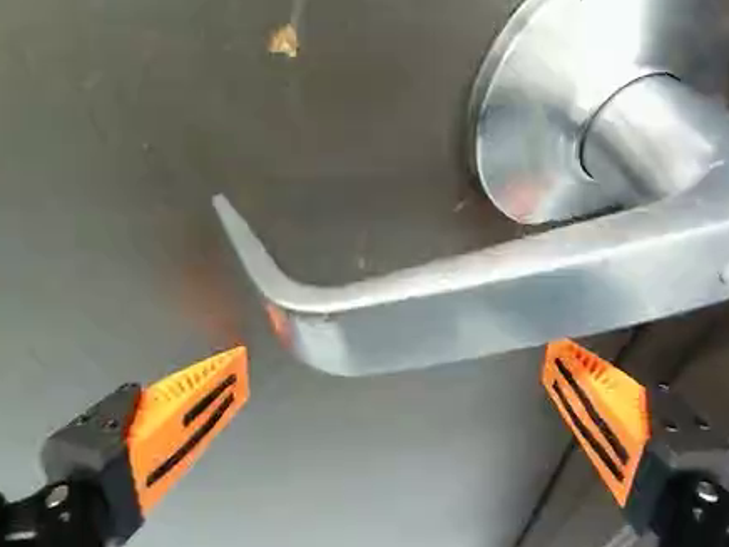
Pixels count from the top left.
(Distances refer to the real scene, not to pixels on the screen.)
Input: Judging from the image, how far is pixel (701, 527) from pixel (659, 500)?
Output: About 1.5 cm apart.
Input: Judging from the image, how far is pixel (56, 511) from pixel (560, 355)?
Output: About 17.1 cm apart.
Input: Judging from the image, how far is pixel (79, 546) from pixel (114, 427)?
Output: About 3.0 cm apart.
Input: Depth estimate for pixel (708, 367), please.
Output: I'd estimate 17.3 cm.
